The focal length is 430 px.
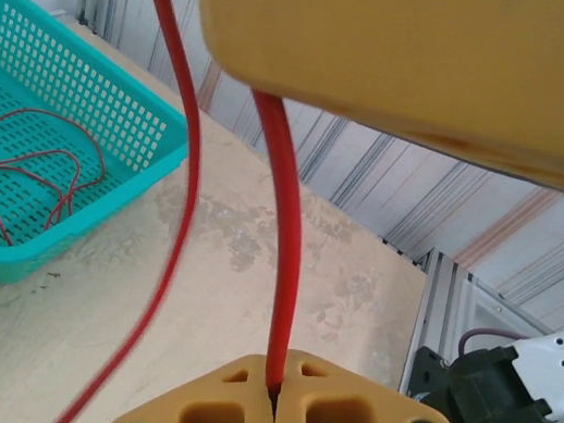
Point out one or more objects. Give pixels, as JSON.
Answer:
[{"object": "red cable", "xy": [284, 232]}]

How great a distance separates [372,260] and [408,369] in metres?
0.17

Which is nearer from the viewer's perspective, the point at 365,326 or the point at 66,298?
the point at 66,298

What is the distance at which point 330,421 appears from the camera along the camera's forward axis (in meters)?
0.07

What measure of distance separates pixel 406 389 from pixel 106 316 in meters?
0.35

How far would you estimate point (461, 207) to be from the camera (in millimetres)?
667

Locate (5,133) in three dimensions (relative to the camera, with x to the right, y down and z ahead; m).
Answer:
(-0.321, -0.091, 0.480)

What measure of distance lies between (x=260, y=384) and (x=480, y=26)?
0.07 m

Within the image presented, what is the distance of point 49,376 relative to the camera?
346mm

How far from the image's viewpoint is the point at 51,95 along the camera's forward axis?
0.52 meters

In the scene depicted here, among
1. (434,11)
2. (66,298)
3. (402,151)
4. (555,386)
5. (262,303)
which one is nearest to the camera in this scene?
(434,11)

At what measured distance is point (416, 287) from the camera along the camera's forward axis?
0.64m

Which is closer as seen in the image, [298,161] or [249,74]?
[249,74]

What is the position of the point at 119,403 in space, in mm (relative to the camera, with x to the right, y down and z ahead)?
(-140, 166, 357)

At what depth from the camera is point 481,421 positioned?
37.5 centimetres

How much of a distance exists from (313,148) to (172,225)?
304 millimetres

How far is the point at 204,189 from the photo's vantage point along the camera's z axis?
572 millimetres

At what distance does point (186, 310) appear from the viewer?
1.456 ft
